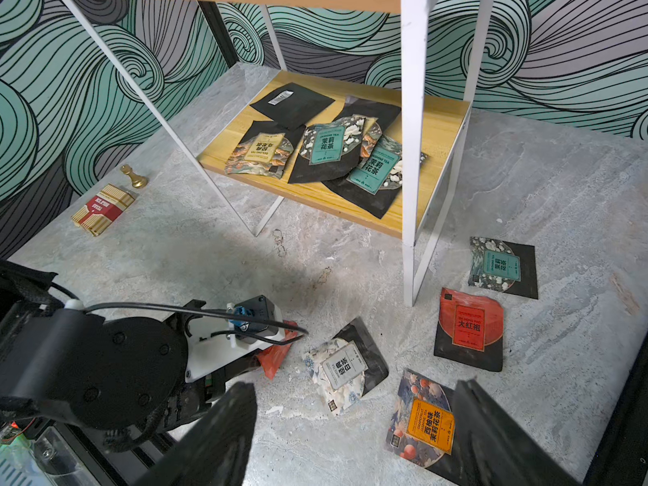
how far away is point [566, 463] from the camera in this shot
Answer:
The camera is 10.1 inches from point [566, 463].
What distance is point [516, 166] from the camera at?
Answer:
Estimated at 17.2 inches.
camera to point [237, 24] distance pls
Answer:
It's roughly 30.2 inches from the lens.
Is it the case that point [363, 111] is closer to the camera than point [121, 413]? Yes or no?
Answer:
No.
